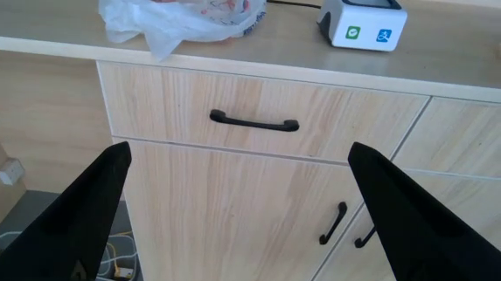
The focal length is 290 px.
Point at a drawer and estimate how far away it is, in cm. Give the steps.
Pixel: (203, 96)
Edges: (106, 97), (405, 131)
Size in the image = sqrt((405 - 106)^2 + (131 - 97)^2) = 301 px
Physical size: about 42.7 cm
Depth = focal length * physical size / size in the image = 290 * 42.7 / 301 = 41.1 cm
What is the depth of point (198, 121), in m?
0.421
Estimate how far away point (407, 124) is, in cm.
39.5
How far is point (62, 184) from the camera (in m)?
1.338
